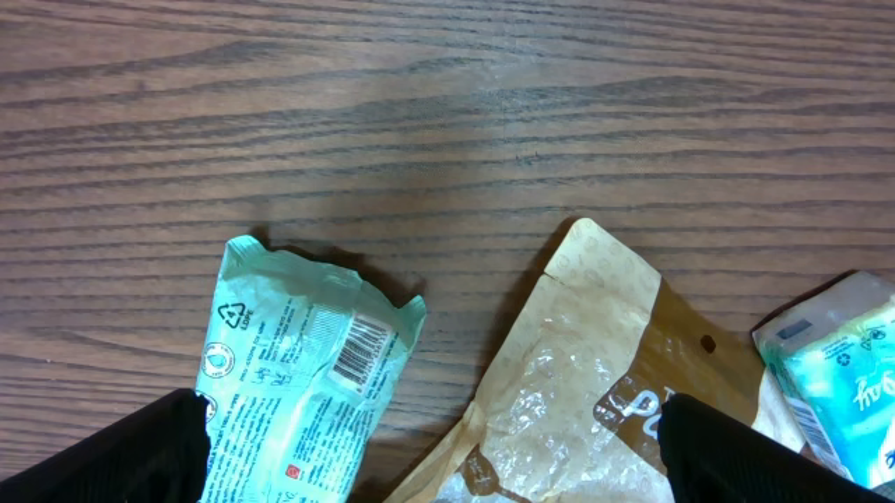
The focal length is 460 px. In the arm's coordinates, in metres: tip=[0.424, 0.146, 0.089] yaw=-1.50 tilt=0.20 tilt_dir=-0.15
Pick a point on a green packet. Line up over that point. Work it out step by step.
Green packet: pixel (309, 340)
Where the gripper would land: (434, 282)
Gap right in the picture ~ -0.045 m
Gap up in the picture ~ -0.015 m
Picture right, in the arm's axes = (cos(yaw), sin(yaw)) = (cos(-1.50), sin(-1.50)) = (0.071, -0.997)
Picture up, in the arm's axes = (-sin(yaw), cos(yaw)) = (0.997, 0.071)
Move = gap right * picture right + gap up * picture up = -0.045 * (0.071, -0.997) + (-0.015) * (0.997, 0.071) = (-0.018, 0.044) m
Target = tip + move = (0.424, 0.146) + (-0.018, 0.044) = (0.406, 0.190) m
Length of the move = sqrt((-0.018)**2 + 0.044**2) = 0.048 m
Lined up before the move (within 0.02 m)? 0.048 >= 0.02, so no
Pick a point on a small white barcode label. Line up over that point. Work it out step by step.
Small white barcode label: pixel (371, 333)
Where the gripper would land: (434, 282)
Gap right in the picture ~ -0.023 m
Gap up in the picture ~ -0.013 m
Picture right, in the arm's axes = (cos(yaw), sin(yaw)) = (cos(-1.50), sin(-1.50)) = (0.071, -0.997)
Picture up, in the arm's axes = (-sin(yaw), cos(yaw)) = (0.997, 0.071)
Move = gap right * picture right + gap up * picture up = -0.023 * (0.071, -0.997) + (-0.013) * (0.997, 0.071) = (-0.015, 0.022) m
Target = tip + move = (0.424, 0.146) + (-0.015, 0.022) = (0.409, 0.168) m
Length of the move = sqrt((-0.015)**2 + 0.022**2) = 0.027 m
Lined up before the move (within 0.02 m)? 0.027 >= 0.02, so no
